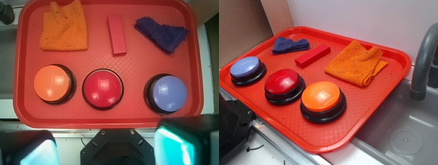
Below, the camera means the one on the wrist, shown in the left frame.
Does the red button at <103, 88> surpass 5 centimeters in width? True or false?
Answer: True.
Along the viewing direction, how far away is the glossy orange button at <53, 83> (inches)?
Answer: 10.1 inches.
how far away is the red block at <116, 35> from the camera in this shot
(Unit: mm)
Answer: 283 millimeters.
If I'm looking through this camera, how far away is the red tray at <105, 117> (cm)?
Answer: 28.4 centimeters.
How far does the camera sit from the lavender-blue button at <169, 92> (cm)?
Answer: 25.8 centimeters.
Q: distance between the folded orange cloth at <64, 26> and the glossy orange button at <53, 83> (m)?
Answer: 0.128 meters.
